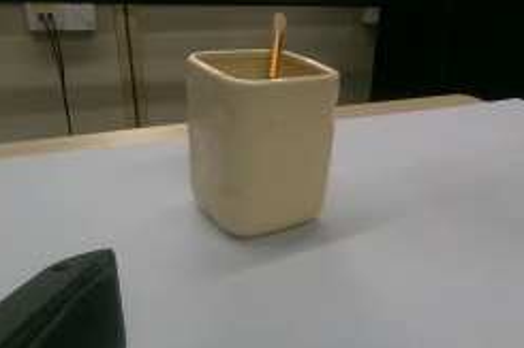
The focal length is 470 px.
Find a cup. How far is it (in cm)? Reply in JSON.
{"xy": [262, 139], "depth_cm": 28.1}
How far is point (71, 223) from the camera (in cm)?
32.7
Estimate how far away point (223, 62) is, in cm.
32.5
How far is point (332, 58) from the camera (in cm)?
182.8
